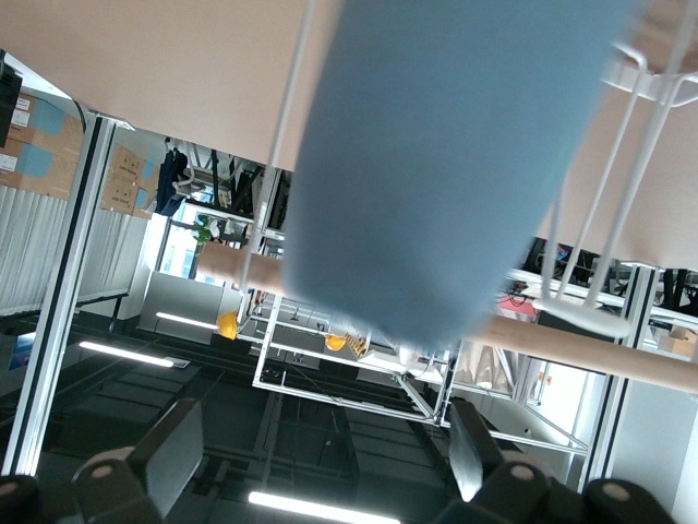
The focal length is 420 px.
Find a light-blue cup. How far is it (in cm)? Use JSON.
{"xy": [458, 165], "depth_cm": 11.9}
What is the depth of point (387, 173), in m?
0.121
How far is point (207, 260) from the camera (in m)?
0.157
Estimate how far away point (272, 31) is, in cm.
32.1
